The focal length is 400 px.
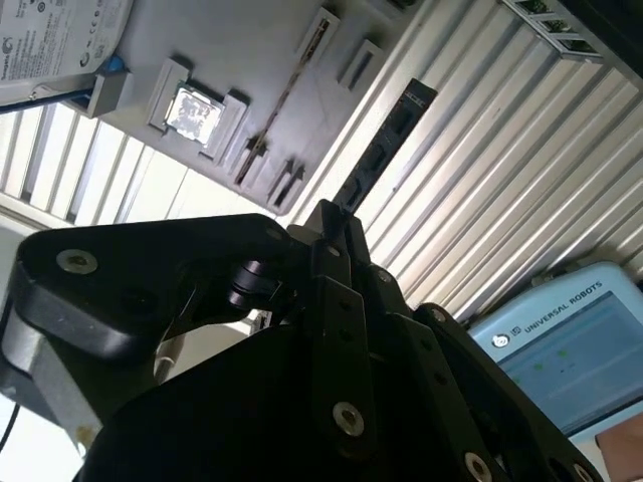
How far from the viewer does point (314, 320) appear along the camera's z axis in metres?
0.082

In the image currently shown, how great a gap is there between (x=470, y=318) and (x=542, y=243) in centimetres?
10.4

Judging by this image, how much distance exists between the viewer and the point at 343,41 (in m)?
0.284

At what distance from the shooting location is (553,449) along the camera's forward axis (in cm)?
7.9

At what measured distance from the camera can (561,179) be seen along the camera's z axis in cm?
34.3

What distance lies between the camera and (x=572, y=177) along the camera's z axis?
1.122 ft

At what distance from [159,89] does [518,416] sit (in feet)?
0.991

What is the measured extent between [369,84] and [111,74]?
184mm

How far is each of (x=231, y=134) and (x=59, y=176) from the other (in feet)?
0.541

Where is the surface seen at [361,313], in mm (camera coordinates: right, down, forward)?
(9, 17, 91)

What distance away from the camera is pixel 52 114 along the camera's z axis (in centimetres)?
31.8

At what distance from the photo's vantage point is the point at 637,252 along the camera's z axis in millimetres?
379

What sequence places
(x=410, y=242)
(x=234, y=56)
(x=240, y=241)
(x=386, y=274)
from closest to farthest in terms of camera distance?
(x=240, y=241)
(x=386, y=274)
(x=234, y=56)
(x=410, y=242)

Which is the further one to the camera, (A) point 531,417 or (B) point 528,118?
(B) point 528,118

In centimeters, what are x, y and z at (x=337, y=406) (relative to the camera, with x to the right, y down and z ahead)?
(0.3, 2.7, 6.4)

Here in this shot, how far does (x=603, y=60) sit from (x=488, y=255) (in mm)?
185

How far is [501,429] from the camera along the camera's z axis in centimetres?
8.7

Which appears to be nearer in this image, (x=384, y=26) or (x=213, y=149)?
(x=384, y=26)

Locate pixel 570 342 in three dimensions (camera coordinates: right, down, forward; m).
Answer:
(0.247, 0.102, 0.389)

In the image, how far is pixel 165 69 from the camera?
28.5 cm

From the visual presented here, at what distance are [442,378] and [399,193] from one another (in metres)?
0.281

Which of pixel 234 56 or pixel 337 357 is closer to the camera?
pixel 337 357

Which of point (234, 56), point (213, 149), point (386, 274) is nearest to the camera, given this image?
point (386, 274)
